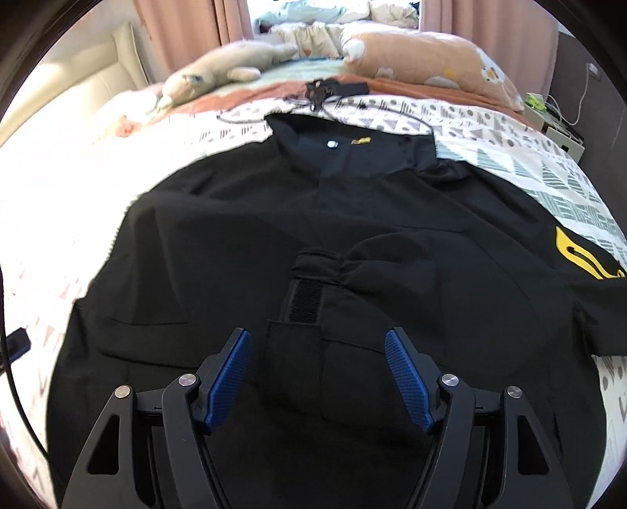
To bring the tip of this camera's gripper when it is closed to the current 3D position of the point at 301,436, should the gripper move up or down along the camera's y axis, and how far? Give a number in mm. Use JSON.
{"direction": "down", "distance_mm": 61}

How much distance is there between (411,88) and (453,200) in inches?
18.76

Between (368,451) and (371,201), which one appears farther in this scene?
(371,201)

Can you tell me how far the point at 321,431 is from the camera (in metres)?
0.117

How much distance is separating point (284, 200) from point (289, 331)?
0.137m

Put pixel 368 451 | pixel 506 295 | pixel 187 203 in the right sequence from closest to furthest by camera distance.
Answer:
pixel 368 451, pixel 506 295, pixel 187 203

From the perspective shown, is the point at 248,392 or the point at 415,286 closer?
the point at 248,392

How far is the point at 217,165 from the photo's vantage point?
0.288 m

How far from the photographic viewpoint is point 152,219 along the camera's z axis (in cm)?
21.1

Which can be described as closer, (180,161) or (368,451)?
(368,451)

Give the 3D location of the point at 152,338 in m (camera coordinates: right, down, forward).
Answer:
(-0.133, 0.056, 0.157)

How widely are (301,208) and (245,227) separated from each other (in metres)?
0.057

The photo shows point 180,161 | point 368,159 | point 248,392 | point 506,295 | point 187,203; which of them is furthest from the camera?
point 180,161

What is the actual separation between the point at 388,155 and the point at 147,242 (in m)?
0.290

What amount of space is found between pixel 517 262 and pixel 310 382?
0.693ft

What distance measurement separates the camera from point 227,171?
10.91 inches

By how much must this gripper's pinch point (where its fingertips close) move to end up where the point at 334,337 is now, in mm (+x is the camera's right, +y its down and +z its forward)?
(10, 5, 16)

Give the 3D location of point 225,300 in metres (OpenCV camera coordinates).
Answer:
(-0.064, 0.022, 0.160)

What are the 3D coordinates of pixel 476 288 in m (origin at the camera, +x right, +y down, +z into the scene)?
(0.128, 0.015, 0.163)

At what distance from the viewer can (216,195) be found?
0.817ft

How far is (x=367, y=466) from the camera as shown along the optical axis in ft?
0.333

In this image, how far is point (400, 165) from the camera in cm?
24.7

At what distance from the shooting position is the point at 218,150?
0.346m

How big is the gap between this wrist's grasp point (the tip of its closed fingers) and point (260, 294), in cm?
5.7

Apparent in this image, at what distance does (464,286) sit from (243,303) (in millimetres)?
168

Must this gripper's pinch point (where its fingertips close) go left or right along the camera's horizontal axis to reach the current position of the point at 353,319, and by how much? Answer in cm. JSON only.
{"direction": "right", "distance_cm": 2.2}

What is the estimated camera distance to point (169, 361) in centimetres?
14.7
